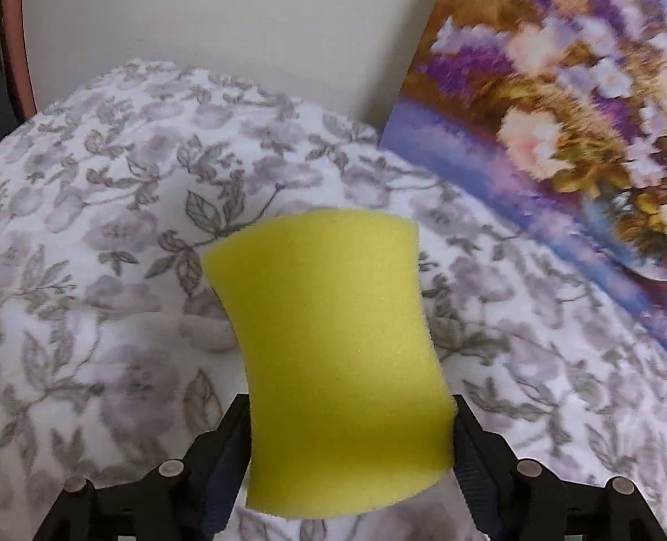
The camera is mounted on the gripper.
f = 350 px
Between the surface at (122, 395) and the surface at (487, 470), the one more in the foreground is the surface at (487, 470).
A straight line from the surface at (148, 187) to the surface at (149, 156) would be 5 cm long.
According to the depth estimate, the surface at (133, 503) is 6 cm from the camera.
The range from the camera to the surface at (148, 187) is 30 cm.
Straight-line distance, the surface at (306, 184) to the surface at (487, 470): 30 cm.
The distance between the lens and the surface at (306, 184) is 33 cm.
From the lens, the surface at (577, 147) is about 28 cm away.
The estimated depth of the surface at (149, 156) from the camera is 32 cm.
